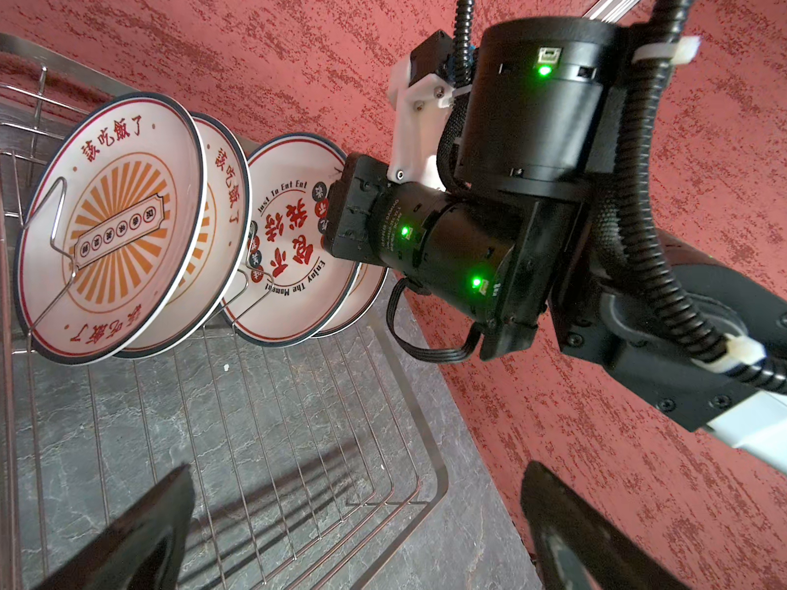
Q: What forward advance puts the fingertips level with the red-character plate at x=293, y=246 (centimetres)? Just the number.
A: 25.7
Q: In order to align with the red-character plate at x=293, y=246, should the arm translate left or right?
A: left
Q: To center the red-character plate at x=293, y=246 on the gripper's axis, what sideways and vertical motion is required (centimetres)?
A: 6.4 to the left and 2.4 down
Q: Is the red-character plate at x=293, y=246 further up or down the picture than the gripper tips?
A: up
